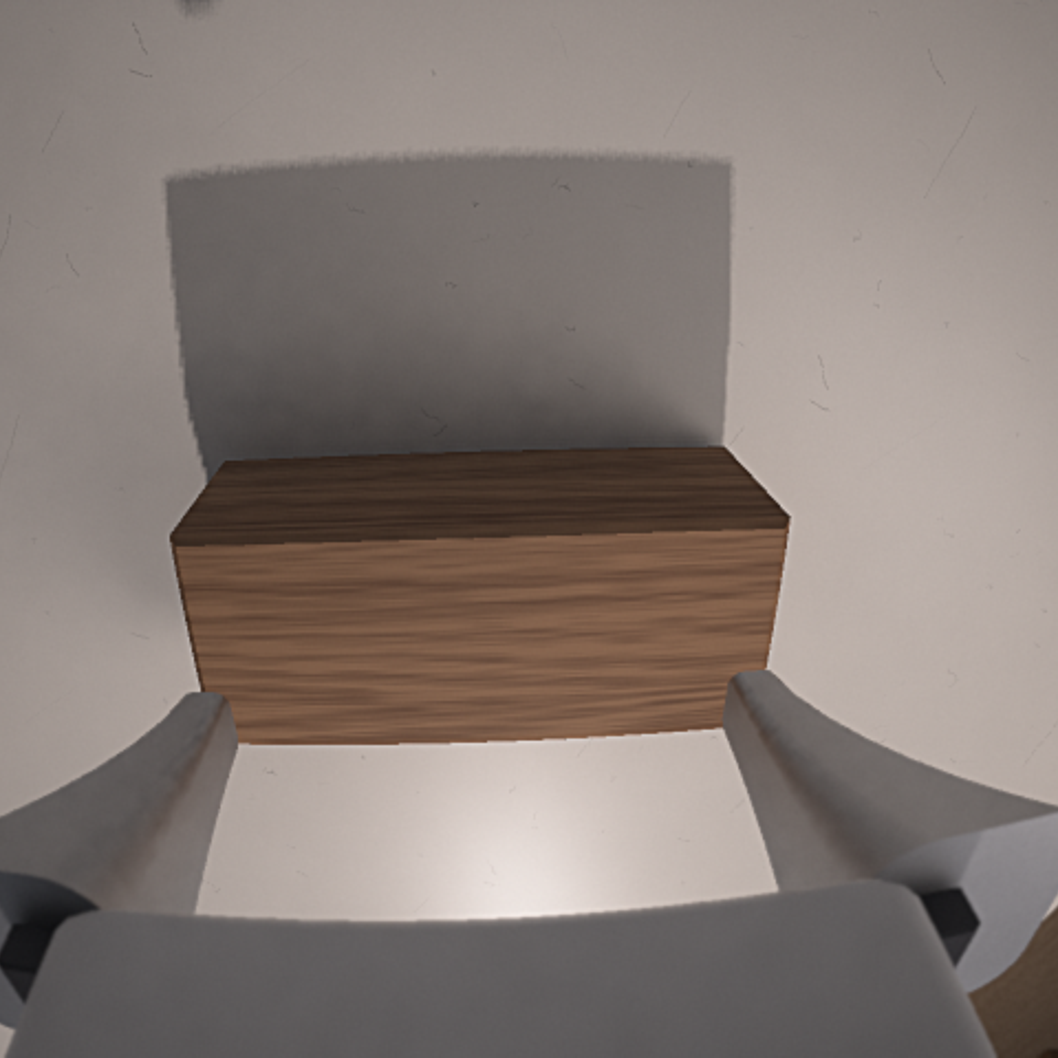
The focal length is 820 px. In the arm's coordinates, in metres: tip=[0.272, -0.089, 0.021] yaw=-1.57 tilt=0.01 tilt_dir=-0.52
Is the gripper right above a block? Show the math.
Block: at (479, 594)
Going straight down, the gripper lands at: (474, 603)
Offset right in the image ≈ 0.001 m
Offset up in the image ≈ 0.002 m
Image right, in the arm's axes = (cos(yaw), sin(yaw)) = (cos(-1.57), sin(-1.57)) = (0.001, -1.000)
Image up, in the arm's axes = (-sin(yaw), cos(yaw)) = (1.000, 0.001)
Move = offset right × image right + offset up × image up = 0.001 × (0.001, -1.000) + 0.002 × (1.000, 0.001) = (0.002, -0.001) m
Target = tip + move = (0.272, -0.089) + (0.002, -0.001) = (0.274, -0.090) m
Length of the move = √(0.002² + (-0.001)²) = 0.002 m
Lined up (within 0.02 m)? 0.002 < 0.02, so yes
